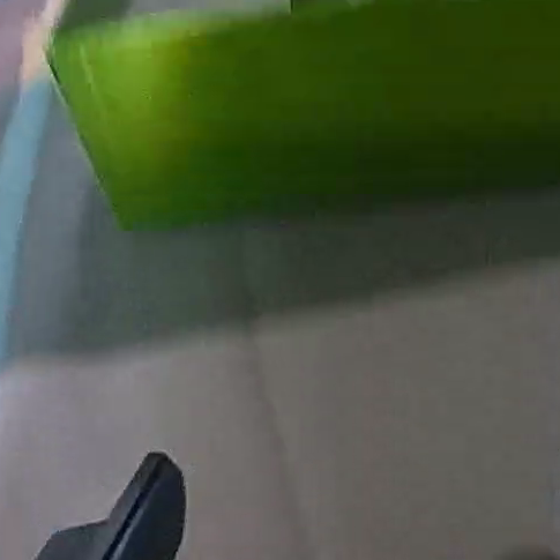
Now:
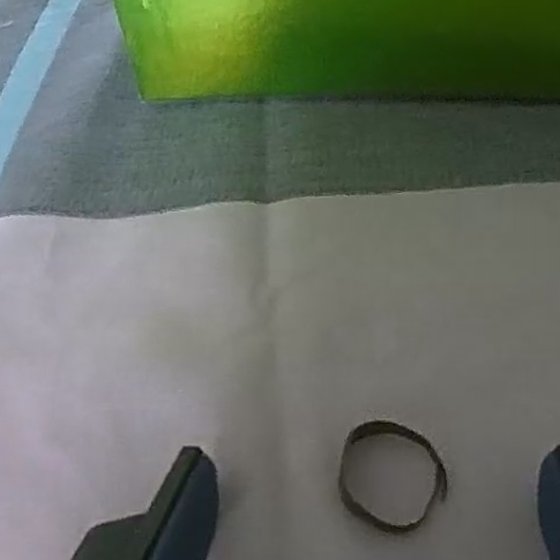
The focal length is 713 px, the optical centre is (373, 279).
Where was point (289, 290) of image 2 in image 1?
[291, 411]
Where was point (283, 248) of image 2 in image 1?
[278, 368]
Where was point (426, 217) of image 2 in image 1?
[401, 325]
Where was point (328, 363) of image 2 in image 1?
[336, 474]
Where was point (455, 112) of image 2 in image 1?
[413, 212]
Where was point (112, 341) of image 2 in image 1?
hidden
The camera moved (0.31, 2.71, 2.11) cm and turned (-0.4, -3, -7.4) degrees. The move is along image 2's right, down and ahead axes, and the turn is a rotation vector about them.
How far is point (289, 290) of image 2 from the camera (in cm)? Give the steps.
In image 1: (291, 411)
Lens distortion: small
With the camera's turn undone = (291, 411) rotated by (0.4, 3, 7.4) degrees = (313, 396)
Shift in y = 396 - 290 = 106 px
Pixels from centre = 396 - 279 = 117 px
Depth = (focal length · move down - pixels from centre · move ahead) / shift = (713 · 2.71 - 117 · 2.11) / 106 = (1932.23 - 246.87) / 106 = 1685.36 / 106 = 15.9 cm
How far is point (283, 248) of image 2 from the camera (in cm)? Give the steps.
In image 1: (278, 368)
Lens distortion: small
With the camera's turn undone = (278, 368) rotated by (0.4, 3, 7.4) degrees = (305, 352)
Shift in y = 352 - 248 = 104 px
Pixels from centre = 352 - 279 = 73 px
Depth = (focal length · move down - pixels from centre · move ahead) / shift = (713 · 2.71 - 73 · 2.11) / 104 = (1932.23 - 154.03) / 104 = 1778.2 / 104 = 17.1 cm
